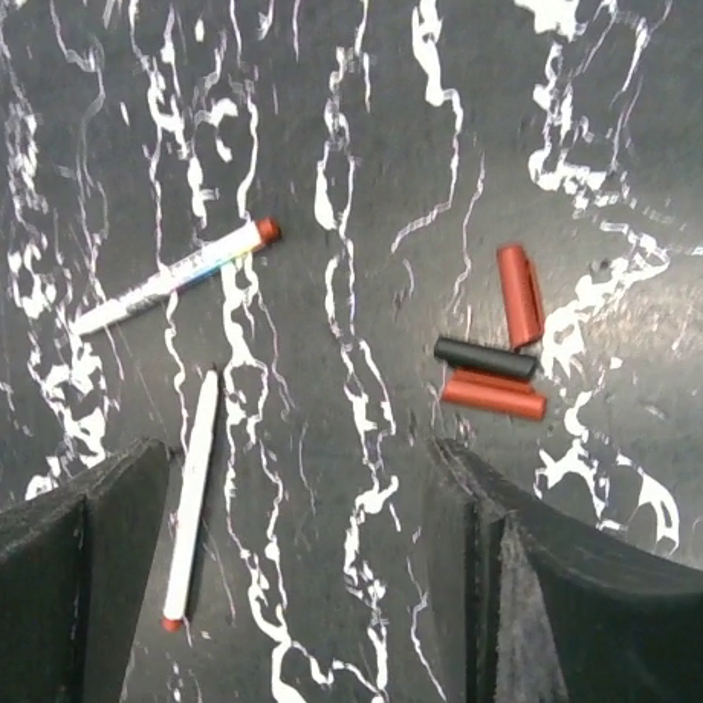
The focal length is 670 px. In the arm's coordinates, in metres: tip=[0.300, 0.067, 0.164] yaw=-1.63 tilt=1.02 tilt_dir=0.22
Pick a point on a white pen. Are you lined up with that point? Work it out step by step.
White pen: pixel (205, 408)
Spot straight below the gripper: (441, 439)
Gap right in the picture ≈ -0.115 m
Gap up in the picture ≈ 0.015 m
Picture right, in the arm's axes = (cos(yaw), sin(yaw)) = (cos(-1.63), sin(-1.63)) = (-0.059, -0.998)
Picture up, in the arm's axes = (-sin(yaw), cos(yaw)) = (0.998, -0.059)
Move = gap right * picture right + gap up * picture up = -0.115 * (-0.059, -0.998) + 0.015 * (0.998, -0.059) = (0.022, 0.114) m
Goal = tip + move = (0.300, 0.067) + (0.022, 0.114) = (0.322, 0.181) m
Length of the move = sqrt(0.022^2 + 0.114^2) = 0.116 m
Lined up (within 0.02 m)? 0.116 >= 0.02, so no
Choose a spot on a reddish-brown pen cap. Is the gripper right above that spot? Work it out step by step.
Reddish-brown pen cap: pixel (521, 291)
Spot straight below the gripper: (441, 439)
Gap right in the picture ≈ 0.037 m
Gap up in the picture ≈ 0.059 m
Picture right, in the arm's axes = (cos(yaw), sin(yaw)) = (cos(-1.63), sin(-1.63)) = (-0.059, -0.998)
Picture up, in the arm's axes = (-sin(yaw), cos(yaw)) = (0.998, -0.059)
Move = gap right * picture right + gap up * picture up = 0.037 * (-0.059, -0.998) + 0.059 * (0.998, -0.059) = (0.057, -0.040) m
Goal = tip + move = (0.300, 0.067) + (0.057, -0.040) = (0.357, 0.027) m
Length of the move = sqrt(0.057^2 + (-0.040)^2) = 0.070 m
Lined up (within 0.02 m)? 0.070 >= 0.02, so no
